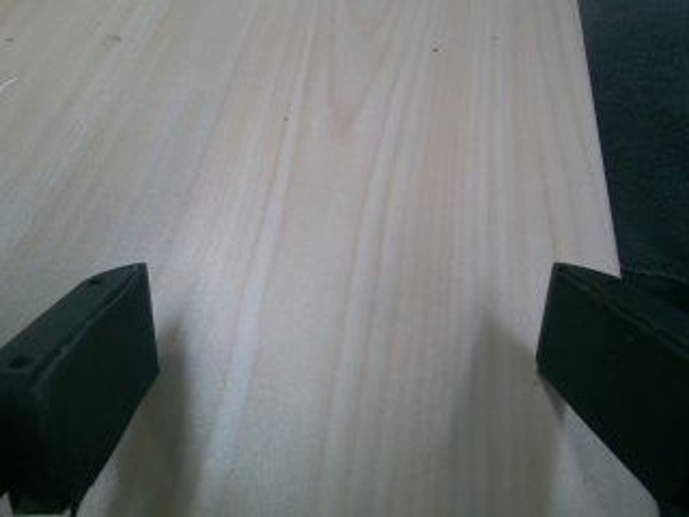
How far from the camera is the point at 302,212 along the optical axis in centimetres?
12.0

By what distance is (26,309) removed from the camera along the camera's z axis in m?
0.10

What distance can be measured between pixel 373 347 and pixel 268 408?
0.087 ft

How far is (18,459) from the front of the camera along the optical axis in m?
0.06

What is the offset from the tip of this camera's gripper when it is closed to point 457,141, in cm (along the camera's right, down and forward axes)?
(3.3, -4.1, 2.3)

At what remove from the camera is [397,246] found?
0.12 metres

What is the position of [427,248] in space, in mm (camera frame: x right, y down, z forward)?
(20, -2, 119)

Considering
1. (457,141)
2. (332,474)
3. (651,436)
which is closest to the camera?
(651,436)

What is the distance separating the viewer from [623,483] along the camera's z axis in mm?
97

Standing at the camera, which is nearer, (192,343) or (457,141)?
(192,343)

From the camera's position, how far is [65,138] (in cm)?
12.5

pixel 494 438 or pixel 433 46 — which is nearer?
pixel 494 438

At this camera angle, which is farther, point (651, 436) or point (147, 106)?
point (147, 106)

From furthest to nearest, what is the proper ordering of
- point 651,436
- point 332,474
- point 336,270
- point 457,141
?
point 457,141 > point 336,270 > point 332,474 > point 651,436

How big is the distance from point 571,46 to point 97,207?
0.511 ft

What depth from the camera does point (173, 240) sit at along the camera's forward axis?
11.3 cm

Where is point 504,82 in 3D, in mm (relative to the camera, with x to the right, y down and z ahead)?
(49, -55, 150)

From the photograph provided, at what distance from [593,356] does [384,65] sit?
0.360ft

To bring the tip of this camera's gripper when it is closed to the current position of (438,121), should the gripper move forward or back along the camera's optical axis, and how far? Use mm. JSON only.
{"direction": "forward", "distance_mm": 25}

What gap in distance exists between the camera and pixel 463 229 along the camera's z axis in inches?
4.82

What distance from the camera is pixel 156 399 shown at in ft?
0.31

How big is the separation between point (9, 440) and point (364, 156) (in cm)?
10.3

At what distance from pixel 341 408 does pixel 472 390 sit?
0.03 metres

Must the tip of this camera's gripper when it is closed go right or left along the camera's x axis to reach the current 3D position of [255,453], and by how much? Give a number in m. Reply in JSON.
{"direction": "left", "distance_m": 0.017}

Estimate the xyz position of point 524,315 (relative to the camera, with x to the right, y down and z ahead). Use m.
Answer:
(0.041, 0.013, 0.113)

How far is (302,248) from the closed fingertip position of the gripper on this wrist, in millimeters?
14

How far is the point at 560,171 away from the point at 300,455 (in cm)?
10.2
